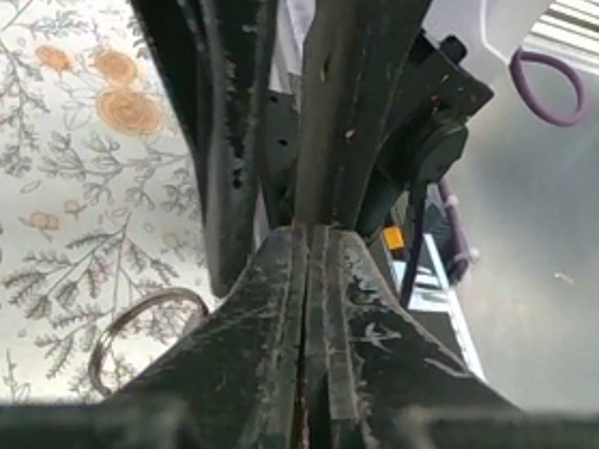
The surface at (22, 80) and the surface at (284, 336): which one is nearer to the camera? surface at (284, 336)
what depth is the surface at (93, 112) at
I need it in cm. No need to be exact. 54
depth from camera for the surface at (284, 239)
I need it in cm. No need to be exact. 14
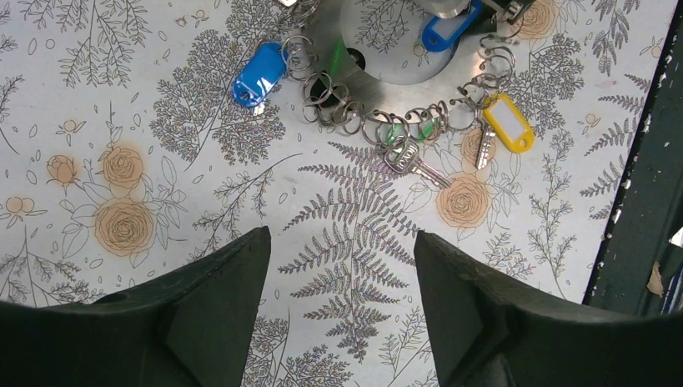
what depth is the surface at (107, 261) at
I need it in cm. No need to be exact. 24
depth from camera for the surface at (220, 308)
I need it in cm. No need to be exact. 10
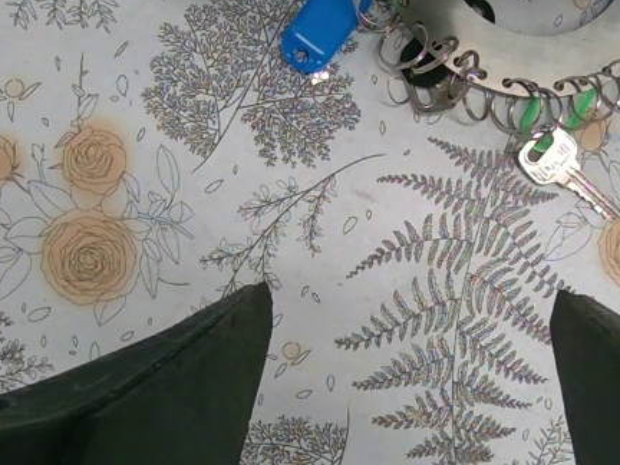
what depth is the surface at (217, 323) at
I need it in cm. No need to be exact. 12
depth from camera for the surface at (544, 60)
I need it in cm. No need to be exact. 26
